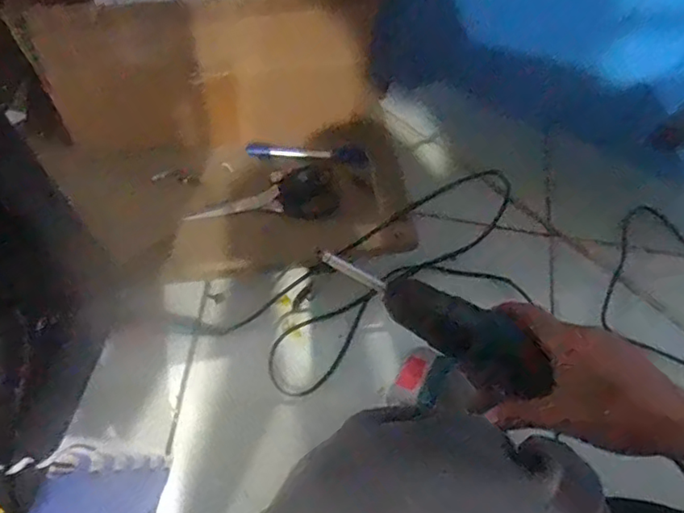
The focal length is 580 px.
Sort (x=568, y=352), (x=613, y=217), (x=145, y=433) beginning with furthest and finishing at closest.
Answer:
(x=613, y=217) → (x=145, y=433) → (x=568, y=352)

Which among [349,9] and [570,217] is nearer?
[349,9]

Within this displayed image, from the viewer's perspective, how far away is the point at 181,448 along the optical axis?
1.901 ft

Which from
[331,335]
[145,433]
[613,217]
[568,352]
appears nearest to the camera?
[568,352]

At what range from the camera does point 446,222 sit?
2.436 ft

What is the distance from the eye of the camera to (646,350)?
2.248ft

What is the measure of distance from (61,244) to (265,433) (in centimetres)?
28.6

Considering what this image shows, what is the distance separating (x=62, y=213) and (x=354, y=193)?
30.2 centimetres

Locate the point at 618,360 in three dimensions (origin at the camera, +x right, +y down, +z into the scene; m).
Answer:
(0.182, 0.068, 0.398)

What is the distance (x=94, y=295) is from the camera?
58.6cm

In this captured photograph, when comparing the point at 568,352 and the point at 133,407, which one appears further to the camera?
the point at 133,407

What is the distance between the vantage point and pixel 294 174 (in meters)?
0.615

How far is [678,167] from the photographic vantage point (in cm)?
61.8

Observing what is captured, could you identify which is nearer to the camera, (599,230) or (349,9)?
(349,9)

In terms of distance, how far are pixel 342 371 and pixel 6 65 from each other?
0.445 m

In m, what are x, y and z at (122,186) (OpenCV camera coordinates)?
(-0.231, -0.073, 0.599)

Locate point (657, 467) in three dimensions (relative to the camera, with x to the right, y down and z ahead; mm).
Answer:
(201, 135, 388)

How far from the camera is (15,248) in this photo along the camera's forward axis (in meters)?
0.546

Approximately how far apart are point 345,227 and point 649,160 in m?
0.321

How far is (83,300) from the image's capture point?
57.9cm

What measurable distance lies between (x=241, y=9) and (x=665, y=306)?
57.7cm

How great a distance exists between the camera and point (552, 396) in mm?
422

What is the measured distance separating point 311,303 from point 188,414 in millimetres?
178
